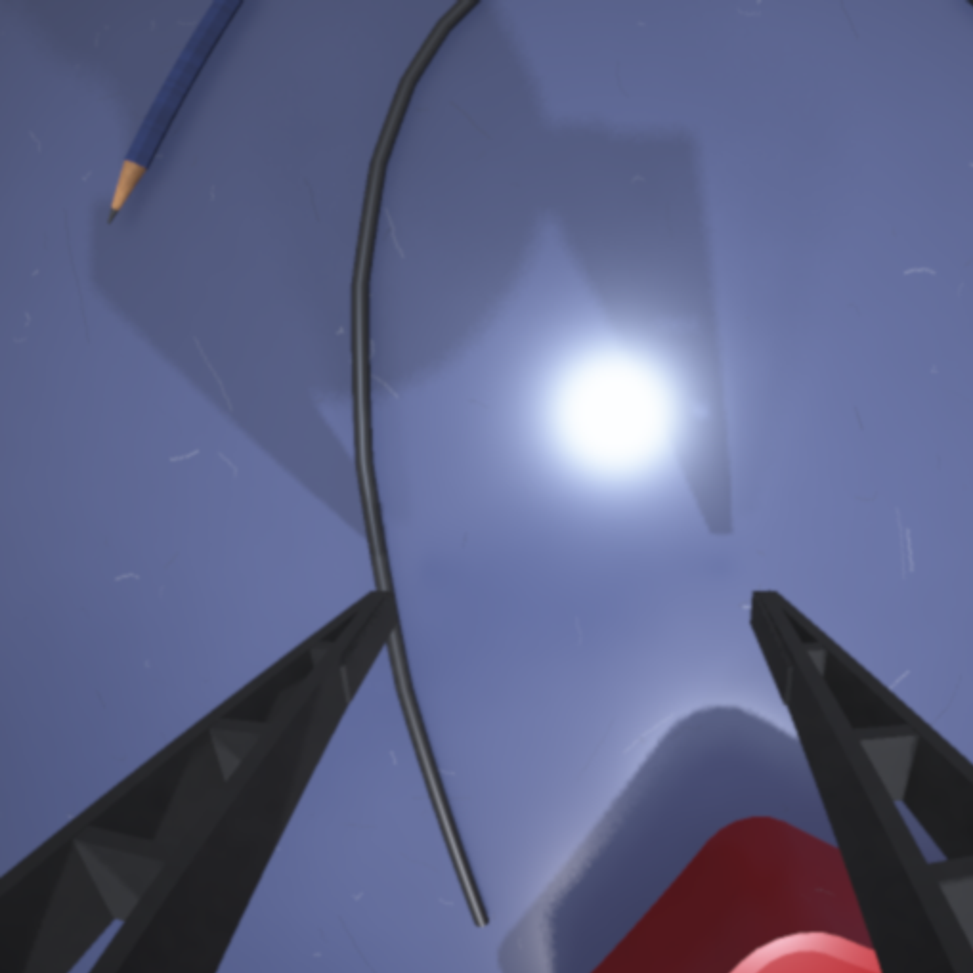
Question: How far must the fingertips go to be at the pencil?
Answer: 174 millimeters

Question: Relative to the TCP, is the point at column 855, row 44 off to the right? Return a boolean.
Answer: true

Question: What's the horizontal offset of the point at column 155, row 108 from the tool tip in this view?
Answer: 116 millimeters to the left

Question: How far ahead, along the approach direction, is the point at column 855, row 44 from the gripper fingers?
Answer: 49 millimeters

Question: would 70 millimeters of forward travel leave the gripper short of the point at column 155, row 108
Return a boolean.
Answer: false

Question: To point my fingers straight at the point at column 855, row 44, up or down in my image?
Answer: up

